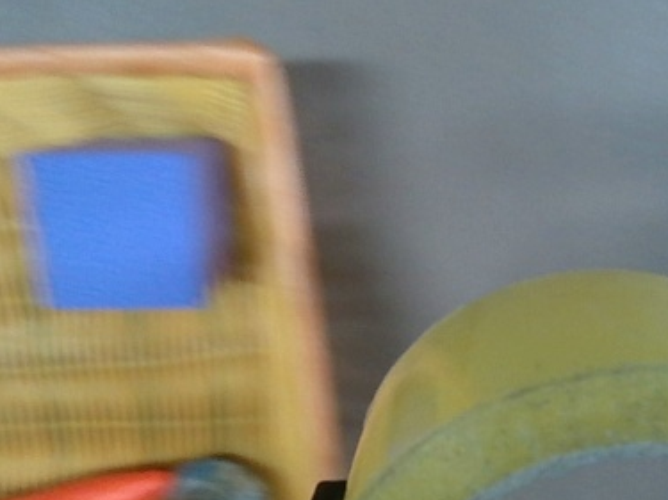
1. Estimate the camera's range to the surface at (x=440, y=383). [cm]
Roughly 12.4 cm.
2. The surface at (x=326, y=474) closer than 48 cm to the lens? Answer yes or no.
Yes.
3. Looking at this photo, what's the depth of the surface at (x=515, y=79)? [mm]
Roughly 308 mm.
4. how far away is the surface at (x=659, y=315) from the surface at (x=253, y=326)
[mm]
Roughly 238 mm.
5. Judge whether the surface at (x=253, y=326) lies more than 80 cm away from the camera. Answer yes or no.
No.
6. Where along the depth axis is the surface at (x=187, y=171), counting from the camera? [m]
Roughly 0.265 m.
